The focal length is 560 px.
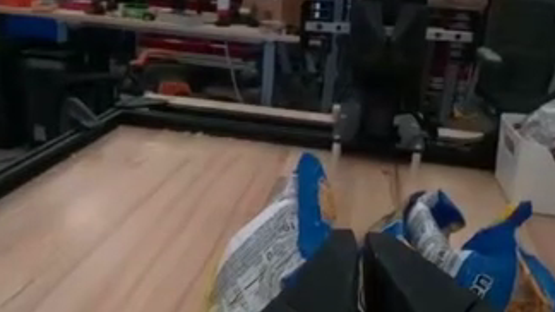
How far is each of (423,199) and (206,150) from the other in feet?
1.49

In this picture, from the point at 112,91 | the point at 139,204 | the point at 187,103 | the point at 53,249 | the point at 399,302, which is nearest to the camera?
the point at 399,302

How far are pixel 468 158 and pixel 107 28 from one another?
2.73 m

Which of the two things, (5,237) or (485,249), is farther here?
(5,237)

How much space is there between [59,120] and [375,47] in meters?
2.60

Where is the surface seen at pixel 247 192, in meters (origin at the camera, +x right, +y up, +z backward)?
(-0.031, -0.040, -0.606)

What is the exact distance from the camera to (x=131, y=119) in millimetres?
806

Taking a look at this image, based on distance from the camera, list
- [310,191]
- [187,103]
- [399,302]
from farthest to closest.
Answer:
[187,103] → [310,191] → [399,302]

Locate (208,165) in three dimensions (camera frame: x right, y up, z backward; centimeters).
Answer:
(-8.1, -1.2, -67.0)

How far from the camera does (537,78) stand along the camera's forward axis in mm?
3383

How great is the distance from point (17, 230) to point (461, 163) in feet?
1.77

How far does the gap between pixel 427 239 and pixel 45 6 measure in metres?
3.27

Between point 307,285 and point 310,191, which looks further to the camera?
point 310,191

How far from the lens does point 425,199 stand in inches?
12.10

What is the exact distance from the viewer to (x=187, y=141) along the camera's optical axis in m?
0.75

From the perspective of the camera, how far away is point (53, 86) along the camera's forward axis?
9.190 feet

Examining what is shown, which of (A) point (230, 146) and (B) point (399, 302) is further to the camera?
(A) point (230, 146)

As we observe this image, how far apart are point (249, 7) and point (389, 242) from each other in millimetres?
3229

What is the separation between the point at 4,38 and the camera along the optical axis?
2.98m

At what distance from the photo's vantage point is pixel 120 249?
471 millimetres

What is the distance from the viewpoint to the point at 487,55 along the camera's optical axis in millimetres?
3410

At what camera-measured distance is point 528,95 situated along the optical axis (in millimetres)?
3384

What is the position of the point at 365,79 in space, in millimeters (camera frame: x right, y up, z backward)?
(117, 100, -728)
